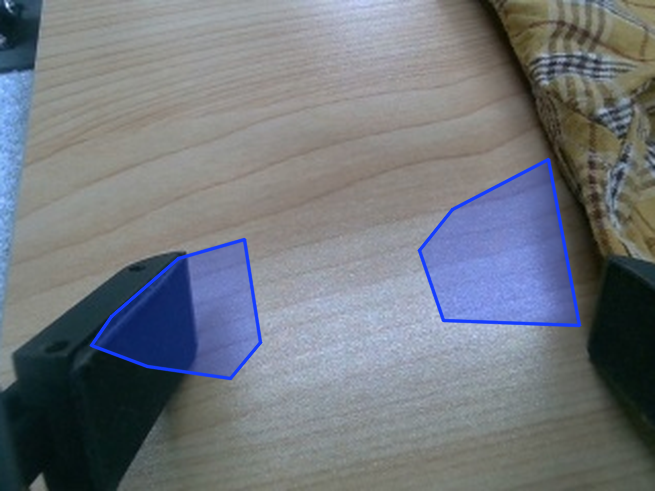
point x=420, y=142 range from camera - 12.5 centimetres.
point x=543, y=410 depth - 9.0 centimetres.
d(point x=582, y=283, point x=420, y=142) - 5.6 centimetres.
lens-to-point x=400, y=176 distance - 12.0 centimetres.
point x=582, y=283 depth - 10.2 centimetres.
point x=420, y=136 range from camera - 12.6 centimetres.
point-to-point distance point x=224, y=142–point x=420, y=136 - 5.6 centimetres.
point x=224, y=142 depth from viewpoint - 12.9 centimetres.
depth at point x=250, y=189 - 12.1 centimetres.
